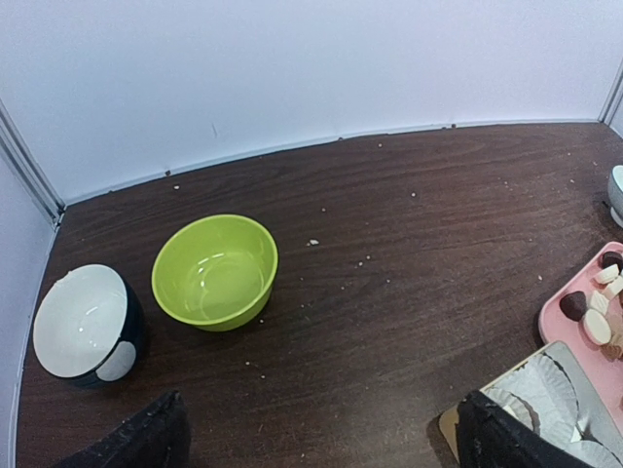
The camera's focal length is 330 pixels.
Between the surface at (275, 422) and the surface at (566, 282), the object deeper in the scene is the surface at (566, 282).
In this photo, of the surface at (51, 316) and the surface at (498, 38), the one closer to the camera is the surface at (51, 316).
The surface at (201, 356) has a depth from the camera of 11 inches.
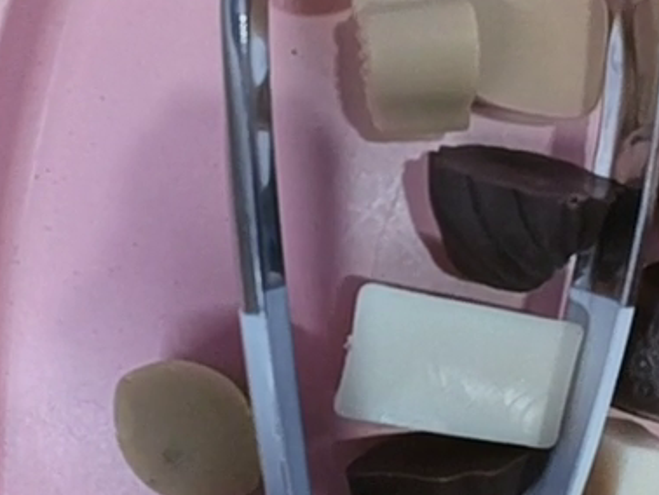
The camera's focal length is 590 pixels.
The surface at (129, 82) has a depth from the camera of 4 inches.
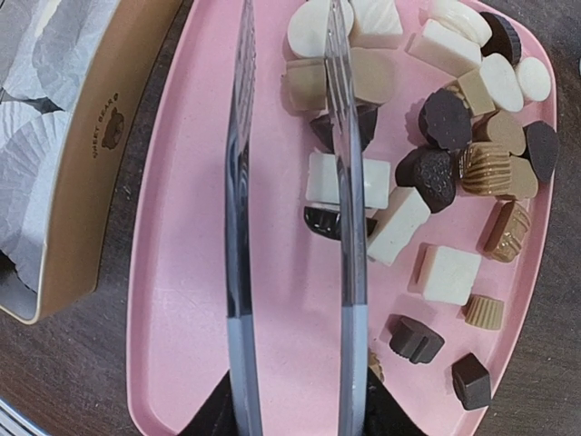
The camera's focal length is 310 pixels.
The surface at (494, 64) has a depth from the camera of 5 inches.
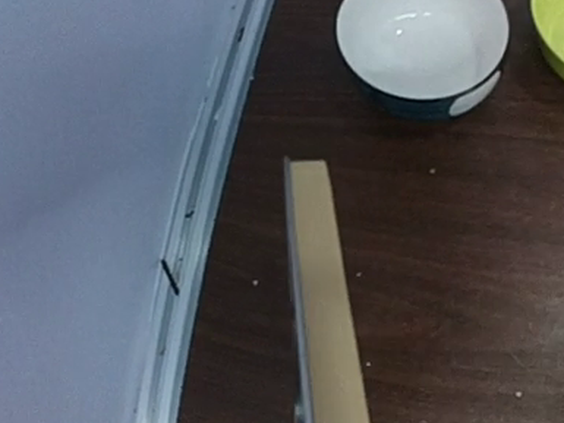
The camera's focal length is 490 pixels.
The surface at (12, 2) has a depth from the camera of 9 inches.
